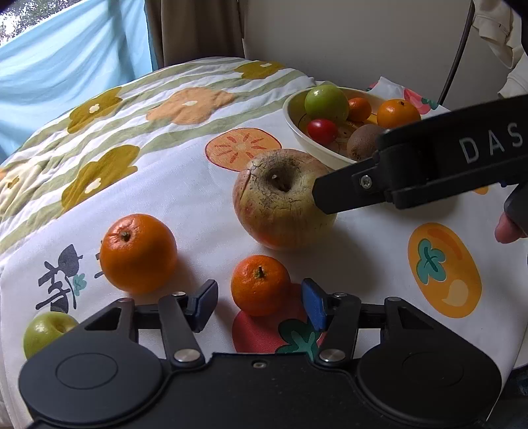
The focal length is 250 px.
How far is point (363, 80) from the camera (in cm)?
80.6
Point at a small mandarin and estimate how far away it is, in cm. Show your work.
Location: (260, 290)
Opposite edges: (231, 294), (289, 276)
Span in pixels = sqrt((289 - 231)^2 + (294 - 276)^2) = 61 px
Physical span: about 3.6 cm
Depth = focal length * physical span / span in pixels = 250 * 3.6 / 61 = 14.8 cm
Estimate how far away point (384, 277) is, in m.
0.172
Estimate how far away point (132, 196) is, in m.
0.226
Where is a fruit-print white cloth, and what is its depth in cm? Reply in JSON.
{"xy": [380, 237], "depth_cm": 19.4}
